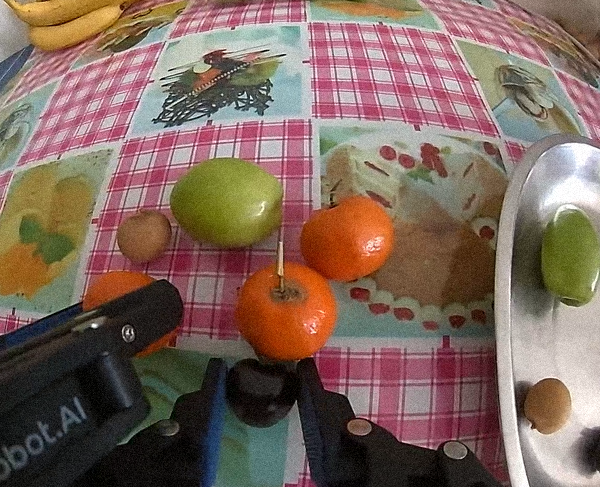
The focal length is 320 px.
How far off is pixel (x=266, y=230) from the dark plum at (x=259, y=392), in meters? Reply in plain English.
The actual distance between the dark plum at (x=259, y=392) and pixel (x=266, y=230) is close to 0.064m.
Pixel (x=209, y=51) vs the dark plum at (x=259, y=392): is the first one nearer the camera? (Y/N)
N.
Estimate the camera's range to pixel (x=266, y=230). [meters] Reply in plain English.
From the lens, pixel (x=266, y=230) is about 0.131m away.
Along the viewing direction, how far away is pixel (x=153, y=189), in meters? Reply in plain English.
In camera coordinates, pixel (x=153, y=189) has a depth of 0.165m.
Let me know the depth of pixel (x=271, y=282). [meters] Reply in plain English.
Pixel (x=271, y=282) has a depth from the camera of 0.110m.
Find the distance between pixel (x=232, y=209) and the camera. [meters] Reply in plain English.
The range from the camera to pixel (x=232, y=209) is 0.122m.
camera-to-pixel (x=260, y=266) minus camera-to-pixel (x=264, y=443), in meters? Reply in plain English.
The offset in depth of pixel (x=260, y=266) relative to pixel (x=264, y=443) is 0.032m.
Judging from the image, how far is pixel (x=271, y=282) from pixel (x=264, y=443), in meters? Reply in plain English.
A straight line from pixel (x=271, y=282) to pixel (x=264, y=443) would be 0.068m long.
